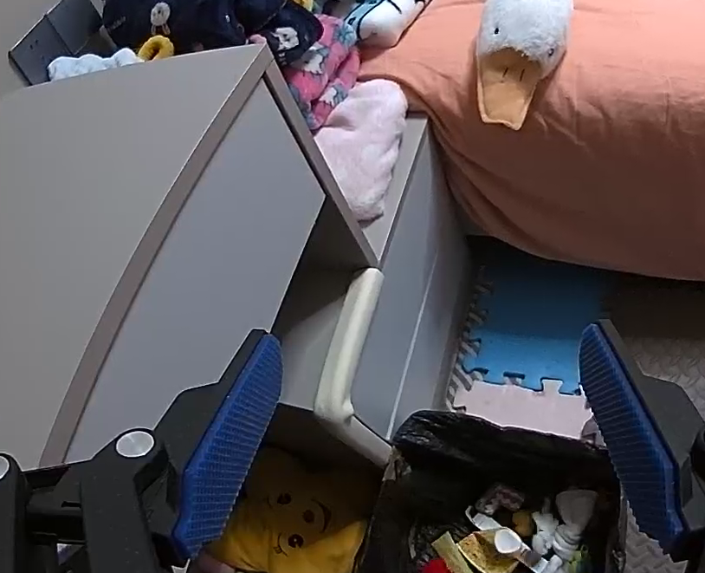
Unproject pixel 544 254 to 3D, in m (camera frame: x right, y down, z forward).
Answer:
(0.345, -0.053, 0.918)

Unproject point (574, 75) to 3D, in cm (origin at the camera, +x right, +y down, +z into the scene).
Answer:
(31.0, -29.2, 65.9)

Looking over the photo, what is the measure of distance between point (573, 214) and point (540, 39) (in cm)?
30.6

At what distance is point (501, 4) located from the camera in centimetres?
64.6

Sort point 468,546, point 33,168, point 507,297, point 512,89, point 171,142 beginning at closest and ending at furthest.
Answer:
point 171,142
point 33,168
point 512,89
point 468,546
point 507,297

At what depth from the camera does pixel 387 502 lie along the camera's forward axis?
71.9 centimetres

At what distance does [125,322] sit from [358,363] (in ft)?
1.10

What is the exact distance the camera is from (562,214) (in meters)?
0.81

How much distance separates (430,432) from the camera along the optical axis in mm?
741

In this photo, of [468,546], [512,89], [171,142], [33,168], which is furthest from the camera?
[468,546]

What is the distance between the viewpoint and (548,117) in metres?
0.68

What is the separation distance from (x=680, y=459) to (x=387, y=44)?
82.1 centimetres

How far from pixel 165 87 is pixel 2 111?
1.160ft

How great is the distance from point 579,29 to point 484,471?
2.297 ft

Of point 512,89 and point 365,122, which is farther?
point 365,122

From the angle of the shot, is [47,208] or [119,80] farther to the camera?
[119,80]

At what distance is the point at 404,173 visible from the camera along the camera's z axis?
0.72 meters

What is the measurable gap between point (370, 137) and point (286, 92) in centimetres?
27.9

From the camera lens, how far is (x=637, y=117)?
24.89 inches

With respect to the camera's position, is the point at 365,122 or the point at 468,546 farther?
the point at 468,546

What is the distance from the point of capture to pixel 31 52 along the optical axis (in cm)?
62.9

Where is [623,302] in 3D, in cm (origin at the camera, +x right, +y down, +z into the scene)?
(51.2, 4.5, 92.5)

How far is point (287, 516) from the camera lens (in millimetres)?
837
